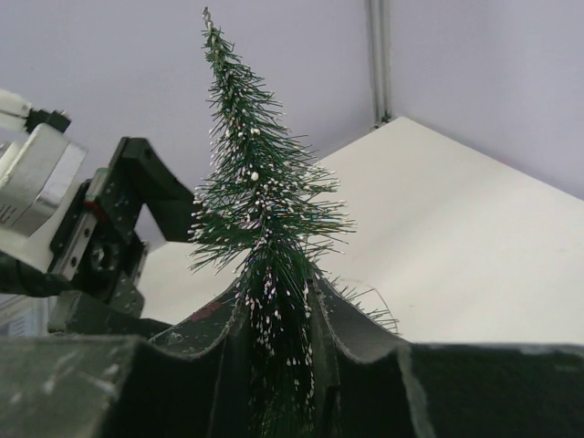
<question>Depth estimate for the spot at 170,13, please. Measure in centimeters.</question>
<answer>The spot at 170,13 has a depth from the camera of 53.7cm.</answer>
<question>What's the depth to the spot at 38,225? Measure in centimeters.</question>
<answer>Along the camera's viewing axis, the spot at 38,225 is 17.1cm out.</answer>
<question>quick check: the spot at 540,318 or the spot at 163,113 closer to cam?</question>
<answer>Looking at the spot at 540,318 and the spot at 163,113, what sits nearer the lens is the spot at 540,318.</answer>
<question>Guess how far the spot at 174,77 is from the lens. Measure in centimeters.</question>
<answer>The distance between the camera and the spot at 174,77 comes out to 58.8cm.</answer>
<question>What's the camera depth reading for the spot at 381,251? Measure in centimeters.</question>
<answer>The spot at 381,251 appears at a camera distance of 54.7cm.</answer>
<question>What distance separates the spot at 163,113 from the spot at 170,13? Measure in centimeters.</question>
<answer>The spot at 163,113 and the spot at 170,13 are 15.4cm apart.</answer>
<question>More than 80cm between the camera and the spot at 402,306?</question>
<answer>No.</answer>
<question>Estimate, in the real 3D scene, the distance from the spot at 402,306 to the spot at 540,318. Measure in centimeters.</question>
<answer>The distance of the spot at 402,306 from the spot at 540,318 is about 15.9cm.</answer>
